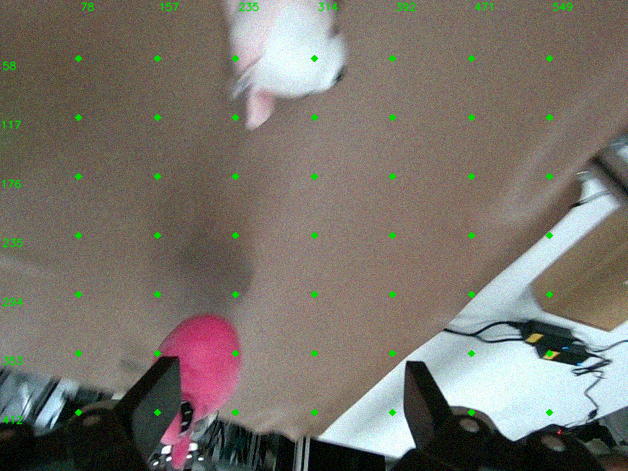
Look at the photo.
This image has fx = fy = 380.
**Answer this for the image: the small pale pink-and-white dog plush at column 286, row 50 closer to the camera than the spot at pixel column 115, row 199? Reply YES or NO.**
YES

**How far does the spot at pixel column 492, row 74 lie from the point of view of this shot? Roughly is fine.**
About 486mm

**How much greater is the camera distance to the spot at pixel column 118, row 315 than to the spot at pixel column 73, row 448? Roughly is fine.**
About 815mm

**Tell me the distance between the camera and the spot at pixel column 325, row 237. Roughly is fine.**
About 701mm

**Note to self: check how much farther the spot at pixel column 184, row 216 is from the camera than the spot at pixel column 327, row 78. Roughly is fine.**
About 328mm

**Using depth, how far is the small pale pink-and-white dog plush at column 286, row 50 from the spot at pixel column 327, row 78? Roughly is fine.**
About 50mm

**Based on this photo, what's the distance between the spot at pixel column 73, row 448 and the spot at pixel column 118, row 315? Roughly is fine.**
About 925mm

